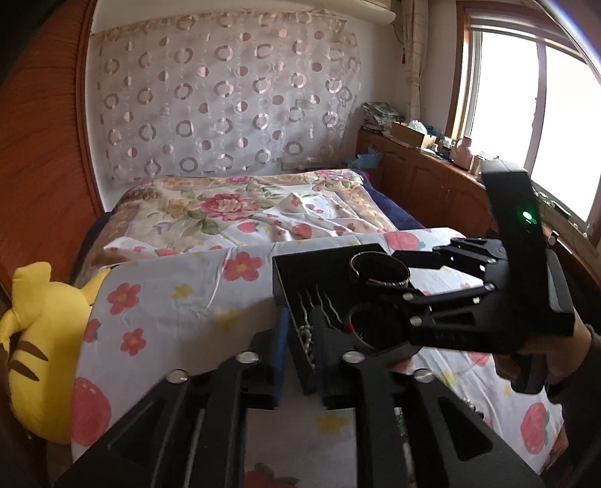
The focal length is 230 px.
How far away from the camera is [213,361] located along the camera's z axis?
7.58 inches

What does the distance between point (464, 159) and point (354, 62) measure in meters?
1.287

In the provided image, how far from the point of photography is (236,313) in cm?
24.1

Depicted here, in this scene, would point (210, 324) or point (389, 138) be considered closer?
point (210, 324)

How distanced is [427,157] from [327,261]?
1568mm

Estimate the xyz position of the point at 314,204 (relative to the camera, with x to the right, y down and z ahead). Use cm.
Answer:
(6.7, -23.4, 105.1)

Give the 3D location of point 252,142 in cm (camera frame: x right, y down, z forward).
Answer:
(-40.8, -96.0, 177.9)

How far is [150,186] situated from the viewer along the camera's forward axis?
0.987 metres

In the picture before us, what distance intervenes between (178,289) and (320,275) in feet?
0.570

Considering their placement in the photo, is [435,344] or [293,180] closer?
[435,344]

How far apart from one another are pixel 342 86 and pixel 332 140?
0.547m

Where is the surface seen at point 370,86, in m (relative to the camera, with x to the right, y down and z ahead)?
(0.675, -1.622, 1.702)

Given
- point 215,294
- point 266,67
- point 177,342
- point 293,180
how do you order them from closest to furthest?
point 177,342 < point 215,294 < point 293,180 < point 266,67

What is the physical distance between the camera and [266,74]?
1418mm

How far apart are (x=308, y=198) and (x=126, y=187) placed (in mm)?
1663

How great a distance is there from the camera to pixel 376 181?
1826 millimetres

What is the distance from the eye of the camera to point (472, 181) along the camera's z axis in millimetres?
1055

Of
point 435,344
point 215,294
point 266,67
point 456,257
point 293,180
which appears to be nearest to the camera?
point 435,344

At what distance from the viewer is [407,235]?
1.282ft

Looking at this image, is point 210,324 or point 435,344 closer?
point 435,344

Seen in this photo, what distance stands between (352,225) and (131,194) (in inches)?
43.65

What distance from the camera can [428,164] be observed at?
1357mm

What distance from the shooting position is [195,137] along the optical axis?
1565 mm
